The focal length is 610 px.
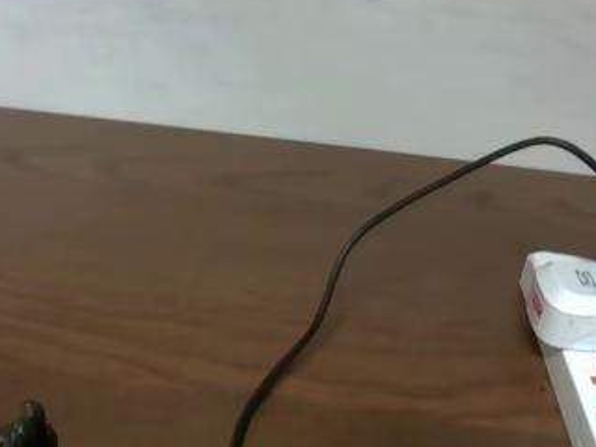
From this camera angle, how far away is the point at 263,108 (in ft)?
2.02

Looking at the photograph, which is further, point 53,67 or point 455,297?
point 53,67

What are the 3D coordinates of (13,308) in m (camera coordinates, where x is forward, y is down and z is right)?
(0.380, 0.052, -0.172)

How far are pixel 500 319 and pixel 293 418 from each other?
0.16 meters

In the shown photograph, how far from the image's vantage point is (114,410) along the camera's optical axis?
0.31m

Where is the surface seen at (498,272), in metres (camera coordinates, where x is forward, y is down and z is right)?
(0.431, 0.036, 0.147)

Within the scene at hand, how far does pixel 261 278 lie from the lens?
41.6cm

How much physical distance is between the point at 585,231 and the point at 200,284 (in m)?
0.32

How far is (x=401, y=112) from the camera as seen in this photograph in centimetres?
59.8

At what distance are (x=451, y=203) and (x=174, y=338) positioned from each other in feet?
0.90

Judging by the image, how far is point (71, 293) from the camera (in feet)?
1.29

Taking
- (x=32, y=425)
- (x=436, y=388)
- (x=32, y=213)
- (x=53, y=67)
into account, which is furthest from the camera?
(x=53, y=67)

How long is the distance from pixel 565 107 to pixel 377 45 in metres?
0.19

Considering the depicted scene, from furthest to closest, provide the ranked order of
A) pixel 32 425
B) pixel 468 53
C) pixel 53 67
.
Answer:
pixel 53 67 → pixel 468 53 → pixel 32 425

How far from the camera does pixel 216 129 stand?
0.63 m

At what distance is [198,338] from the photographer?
1.183 ft

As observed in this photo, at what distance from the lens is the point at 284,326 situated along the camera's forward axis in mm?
373

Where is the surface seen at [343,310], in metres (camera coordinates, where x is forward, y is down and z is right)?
(0.388, 0.056, 0.030)

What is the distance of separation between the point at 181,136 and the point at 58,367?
0.33 m

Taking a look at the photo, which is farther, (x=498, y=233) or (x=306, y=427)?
(x=498, y=233)

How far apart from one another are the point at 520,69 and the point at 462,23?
0.07 meters

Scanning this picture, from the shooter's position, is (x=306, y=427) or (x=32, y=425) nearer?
(x=32, y=425)

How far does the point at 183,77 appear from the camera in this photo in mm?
612
